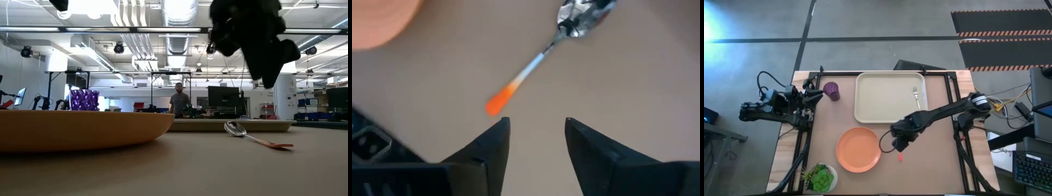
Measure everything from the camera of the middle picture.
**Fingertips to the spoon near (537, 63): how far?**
8.1 centimetres

